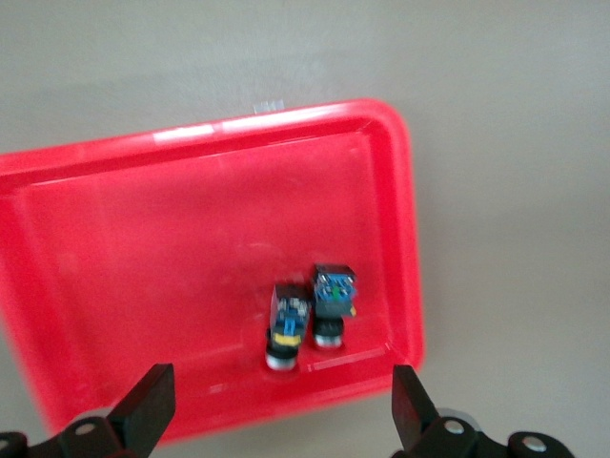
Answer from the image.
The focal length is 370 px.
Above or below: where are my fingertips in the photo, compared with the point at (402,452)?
above
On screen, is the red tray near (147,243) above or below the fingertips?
above
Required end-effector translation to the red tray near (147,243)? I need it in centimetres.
left 12.4, up 4.1 and forward 14.7
